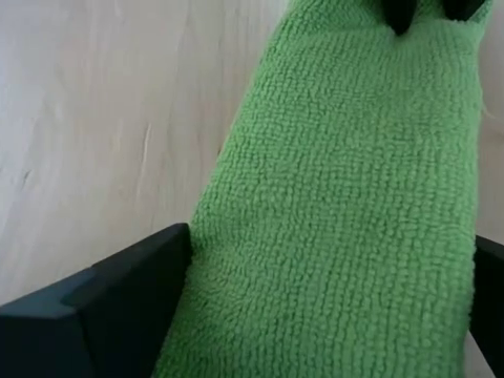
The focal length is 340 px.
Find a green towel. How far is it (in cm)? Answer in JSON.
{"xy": [329, 292], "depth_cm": 8.6}
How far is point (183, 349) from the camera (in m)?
0.089
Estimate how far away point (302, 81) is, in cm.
10.9
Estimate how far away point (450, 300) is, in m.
0.080
